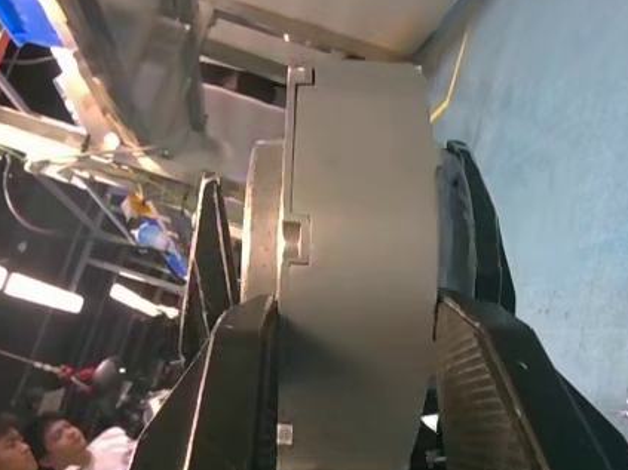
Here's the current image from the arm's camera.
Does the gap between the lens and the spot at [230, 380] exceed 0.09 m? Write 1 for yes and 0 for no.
0
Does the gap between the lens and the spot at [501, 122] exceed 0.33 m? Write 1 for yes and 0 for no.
1
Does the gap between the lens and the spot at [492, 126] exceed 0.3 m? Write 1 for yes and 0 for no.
1
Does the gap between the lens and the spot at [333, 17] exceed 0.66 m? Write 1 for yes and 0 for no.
1
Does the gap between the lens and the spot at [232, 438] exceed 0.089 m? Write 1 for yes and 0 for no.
0
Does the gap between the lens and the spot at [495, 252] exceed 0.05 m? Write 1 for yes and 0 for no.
1
